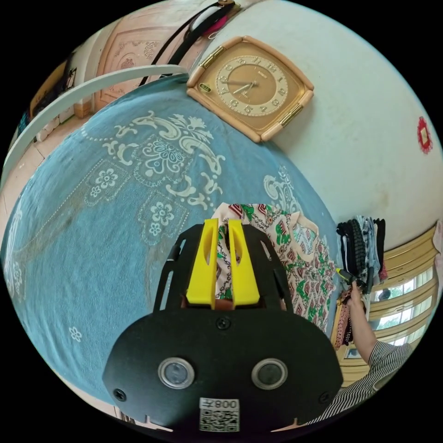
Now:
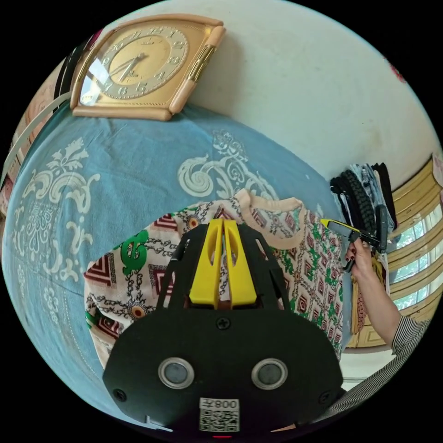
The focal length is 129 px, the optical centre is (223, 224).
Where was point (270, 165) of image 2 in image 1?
[303, 197]
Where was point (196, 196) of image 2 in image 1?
[271, 197]
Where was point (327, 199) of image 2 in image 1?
[332, 236]
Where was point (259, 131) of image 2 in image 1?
[301, 171]
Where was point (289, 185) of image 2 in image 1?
[311, 214]
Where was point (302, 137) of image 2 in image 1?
[327, 184]
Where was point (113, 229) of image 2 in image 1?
[234, 192]
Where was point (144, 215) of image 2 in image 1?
[249, 194]
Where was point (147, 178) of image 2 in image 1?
[251, 176]
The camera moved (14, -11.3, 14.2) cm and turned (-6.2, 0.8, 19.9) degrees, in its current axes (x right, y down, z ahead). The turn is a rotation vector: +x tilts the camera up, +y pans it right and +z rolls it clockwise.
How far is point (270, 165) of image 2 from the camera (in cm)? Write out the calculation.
Match in image 1: (303, 197)
Lens distortion: too large to triangulate
Depth ≈ 35.3 cm
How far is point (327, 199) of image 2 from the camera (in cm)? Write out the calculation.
Match in image 1: (332, 236)
Lens distortion: too large to triangulate
Depth ≈ 51.8 cm
